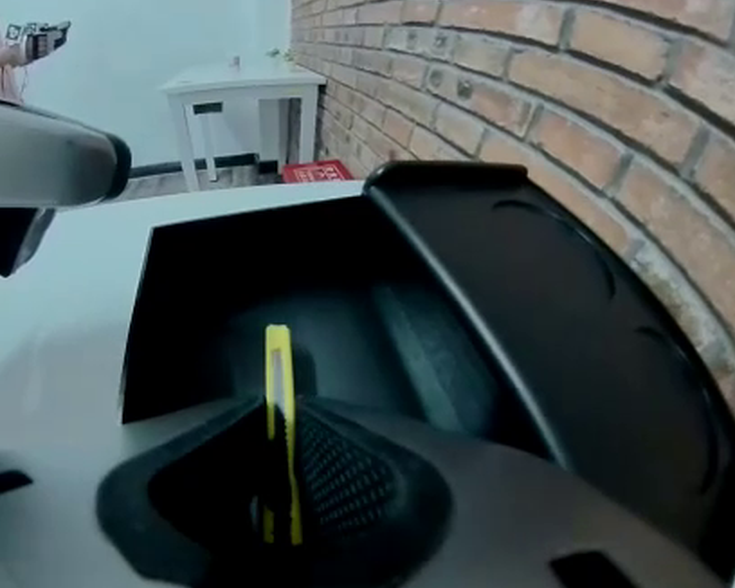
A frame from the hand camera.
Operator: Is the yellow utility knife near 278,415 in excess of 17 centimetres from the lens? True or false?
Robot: false
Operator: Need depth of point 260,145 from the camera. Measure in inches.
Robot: 61.5 inches
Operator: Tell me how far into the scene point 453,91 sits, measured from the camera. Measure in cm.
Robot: 37.3 centimetres
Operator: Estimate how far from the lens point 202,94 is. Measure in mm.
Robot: 644 millimetres
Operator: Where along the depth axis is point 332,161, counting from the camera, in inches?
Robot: 31.2 inches
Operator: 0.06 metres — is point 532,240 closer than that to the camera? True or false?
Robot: false
